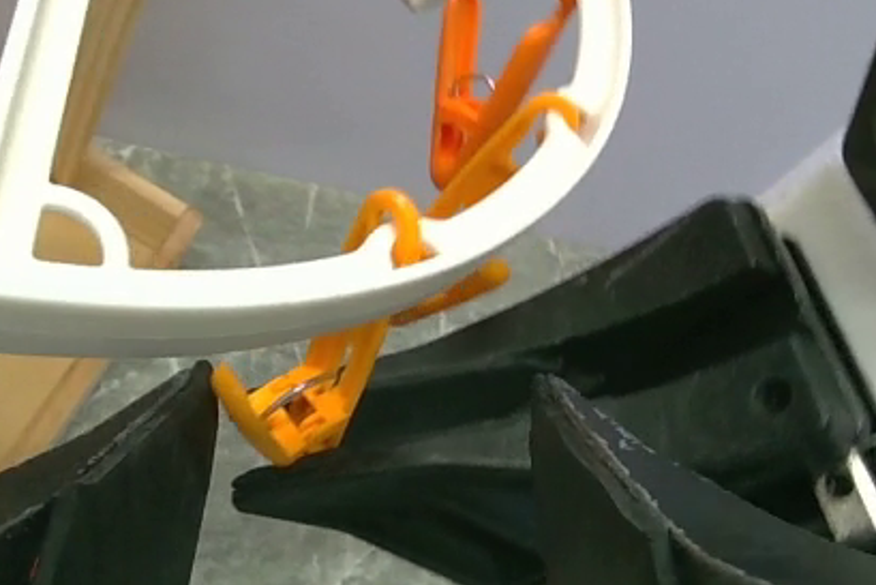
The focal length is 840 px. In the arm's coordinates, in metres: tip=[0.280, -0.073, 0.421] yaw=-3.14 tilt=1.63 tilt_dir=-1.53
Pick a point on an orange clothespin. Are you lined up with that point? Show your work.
Orange clothespin: at (463, 114)
Where the gripper would land if lowered vertically: (272, 495)
Error right in the picture ≈ 0.018 m
Error up in the picture ≈ 0.087 m
Picture right, in the arm's axes = (cos(yaw), sin(yaw)) = (cos(-3.14), sin(-3.14)) = (-1.000, -0.002)
Picture up, in the arm's axes = (-sin(yaw), cos(yaw)) = (0.002, -1.000)
Move = error right · picture right + error up · picture up = 0.018 · (-1.000, -0.002) + 0.087 · (0.002, -1.000) = (-0.018, -0.087) m
Target = tip + move = (0.280, -0.073) + (-0.018, -0.087) = (0.262, -0.160) m
Length of the move = √((-0.018)² + (-0.087)²) = 0.089 m
Lined up (within 0.02 m)? 0.089 ≥ 0.02, so no
